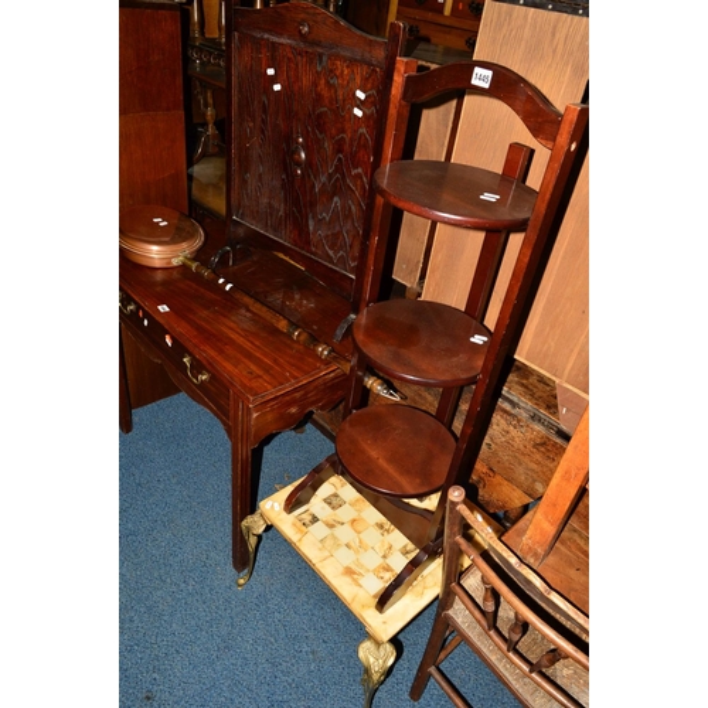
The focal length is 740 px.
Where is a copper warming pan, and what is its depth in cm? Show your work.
Pixel: (157, 235)
Edges: (119, 231), (203, 241)
Apparent size = √((203 − 119)² + (241 − 231)²) = 85 px
True size ≈ 25.9 cm
Distance = focal length × true size ÷ apparent size = 740 × 25.9 ÷ 85 = 225.5 cm
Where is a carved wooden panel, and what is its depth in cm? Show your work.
Pixel: (305, 147)
Edges: (290, 46), (327, 266)
Apparent size = √((327 − 290)² + (266 − 46)²) = 223 px
True size ≈ 59.1 cm
Distance = focal length × true size ÷ apparent size = 740 × 59.1 ÷ 223 = 196.1 cm
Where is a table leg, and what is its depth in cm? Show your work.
Pixel: (241, 482)
Edges: (232, 391), (241, 571)
Apparent size = √((241 − 232)² + (571 − 391)²) = 180 px
True size ≈ 49.0 cm
Distance = focal length × true size ÷ apparent size = 740 × 49.0 ÷ 180 = 201.4 cm
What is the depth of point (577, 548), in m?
1.565
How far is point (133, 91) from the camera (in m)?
2.276
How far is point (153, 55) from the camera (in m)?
2.264
